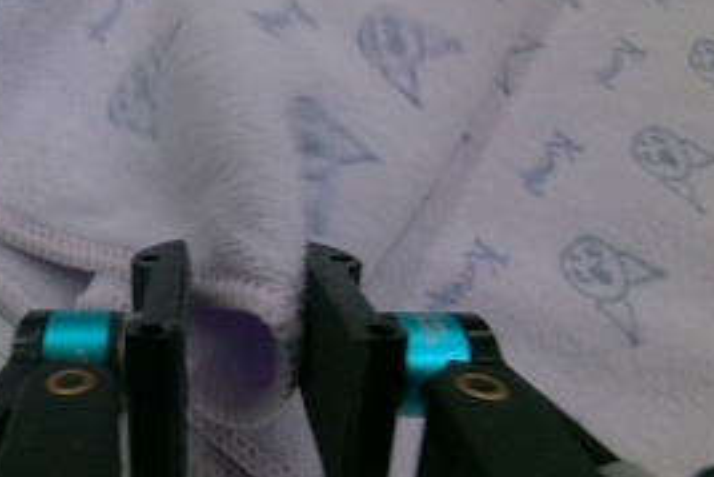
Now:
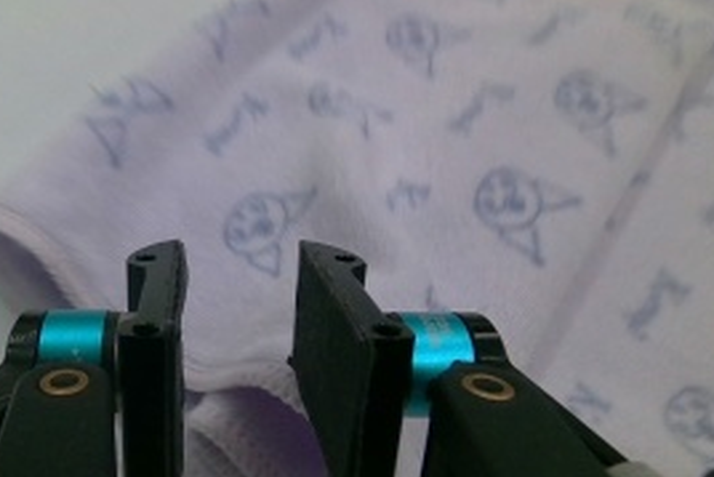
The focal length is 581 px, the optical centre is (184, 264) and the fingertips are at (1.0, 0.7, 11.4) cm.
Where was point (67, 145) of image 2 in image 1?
out of view
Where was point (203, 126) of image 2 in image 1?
[85, 13]
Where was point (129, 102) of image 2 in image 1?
out of view
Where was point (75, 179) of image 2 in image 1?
out of view
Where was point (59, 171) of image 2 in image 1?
out of view
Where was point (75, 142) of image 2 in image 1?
out of view
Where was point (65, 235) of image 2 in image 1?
out of view
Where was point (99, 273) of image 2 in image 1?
out of view
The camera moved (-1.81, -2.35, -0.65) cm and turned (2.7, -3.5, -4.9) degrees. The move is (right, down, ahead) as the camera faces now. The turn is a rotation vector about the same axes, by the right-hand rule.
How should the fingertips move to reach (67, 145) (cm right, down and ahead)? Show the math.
Match in image 1: out of view, so can't triangulate
Depth by eye ≈ 16.2 cm
Right of the camera = (x - centre x) · depth / focal length = (67 - 184) · 16.2 / 581 = -3.3 cm
Down from the camera = (y - centre y) · depth / focal length = (145 - 264) · 16.2 / 581 = -3.3 cm
Offset = (right, down, depth) - fingertips = (-3.3, -3.3, 16.2) - (1.0, 0.7, 11.4) = (-4.3, -4.0, 4.8) cm
Between the fingers? no
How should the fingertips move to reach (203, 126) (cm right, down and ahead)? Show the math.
Match in image 1: (85, 13)
Lens distortion: small
Without the rotation = (85, 13) rotated by (-2.7, 3.5, 4.9) degrees = (143, 41)
Parallax in y = 41 - 126 = -85 px
Pixels from centre = 41 - 264 = -223 px
Depth = (focal length · move down - pixels from centre · move ahead) / parallax = (581 · (-2.35) - (-223) · (-0.65)) / (-85) = (-1365.35 - 144.95) / (-85) = -1510.3 / (-85) = 17.8 cm
Right of the camera = (x - centre x) · depth / focal length = (203 - 184) · 17.8 / 581 = 0.6 cm
Down from the camera = (y - centre y) · depth / focal length = (126 - 264) · 17.8 / 581 = -4.2 cm
Offset = (right, down, depth) - fingertips = (0.6, -4.2, 17.8) - (1.0, 0.7, 11.4) = (-0.4, -4.9, 6.4) cm
Between the fingers? no
